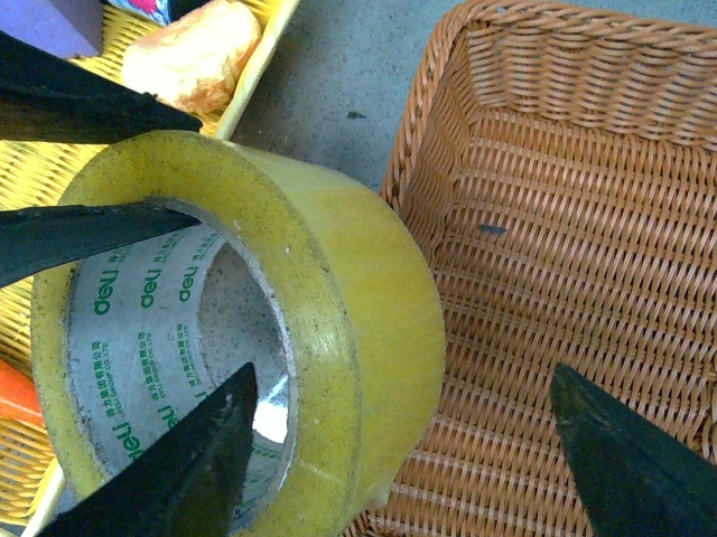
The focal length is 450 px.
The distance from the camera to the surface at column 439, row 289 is 0.266 metres.
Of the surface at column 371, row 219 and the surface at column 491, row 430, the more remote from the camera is the surface at column 491, row 430.
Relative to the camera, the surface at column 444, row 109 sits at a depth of 0.254 metres.
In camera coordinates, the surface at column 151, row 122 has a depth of 0.108 metres.
